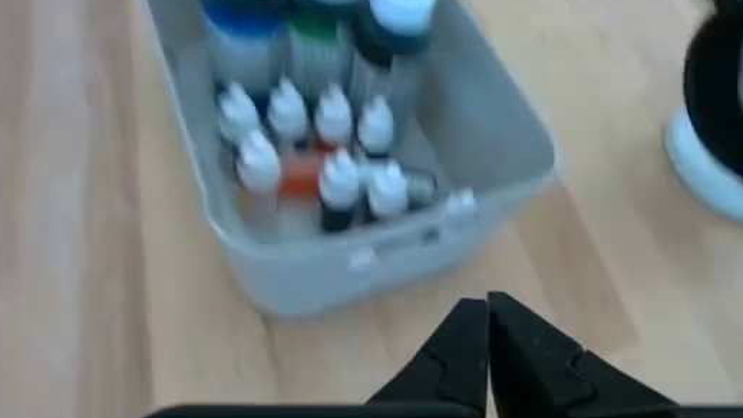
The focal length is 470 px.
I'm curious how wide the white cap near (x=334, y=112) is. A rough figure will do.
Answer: 2 centimetres
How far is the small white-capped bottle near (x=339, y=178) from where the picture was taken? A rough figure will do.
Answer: 22 centimetres
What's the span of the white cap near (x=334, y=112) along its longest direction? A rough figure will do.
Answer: 3 centimetres
